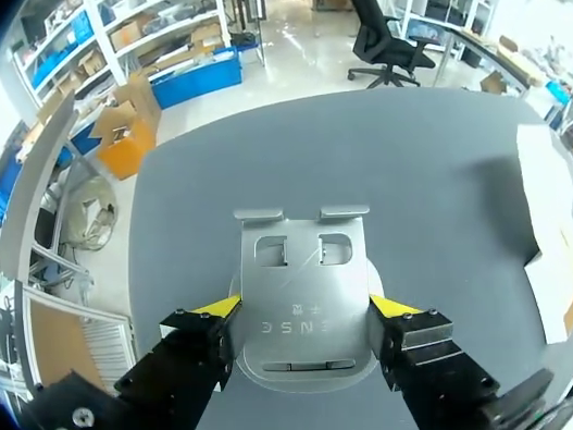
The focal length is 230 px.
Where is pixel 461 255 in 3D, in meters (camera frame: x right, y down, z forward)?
(0.207, 0.048, 0.211)

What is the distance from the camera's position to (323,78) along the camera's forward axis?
171.4 cm

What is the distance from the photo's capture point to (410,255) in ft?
0.726

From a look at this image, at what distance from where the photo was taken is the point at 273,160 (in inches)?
11.84

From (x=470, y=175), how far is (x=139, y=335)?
503mm

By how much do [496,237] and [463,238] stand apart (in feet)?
0.216

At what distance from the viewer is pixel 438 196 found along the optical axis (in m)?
0.251

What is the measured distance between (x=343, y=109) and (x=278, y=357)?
0.363 meters

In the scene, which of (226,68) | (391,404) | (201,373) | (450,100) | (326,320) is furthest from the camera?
(226,68)

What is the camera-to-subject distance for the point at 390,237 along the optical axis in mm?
234

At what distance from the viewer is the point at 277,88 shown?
168.1 cm

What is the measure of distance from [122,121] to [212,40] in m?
1.195

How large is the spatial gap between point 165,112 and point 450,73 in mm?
3157

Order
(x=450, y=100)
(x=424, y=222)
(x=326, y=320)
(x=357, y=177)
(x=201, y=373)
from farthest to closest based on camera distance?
(x=450, y=100), (x=357, y=177), (x=424, y=222), (x=326, y=320), (x=201, y=373)

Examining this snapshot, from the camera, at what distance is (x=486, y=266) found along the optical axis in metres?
0.198

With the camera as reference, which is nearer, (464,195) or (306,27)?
(464,195)

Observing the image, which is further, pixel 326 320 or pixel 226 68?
pixel 226 68

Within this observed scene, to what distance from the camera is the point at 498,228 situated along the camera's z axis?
0.712 ft

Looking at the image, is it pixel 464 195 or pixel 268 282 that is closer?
pixel 268 282

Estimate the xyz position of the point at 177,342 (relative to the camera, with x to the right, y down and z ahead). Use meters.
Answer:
(-0.042, 0.047, 0.069)

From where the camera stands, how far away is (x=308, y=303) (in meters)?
0.098

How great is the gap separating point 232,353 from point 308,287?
0.046 metres

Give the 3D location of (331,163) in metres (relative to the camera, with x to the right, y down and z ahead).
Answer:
(0.057, -0.067, 0.289)
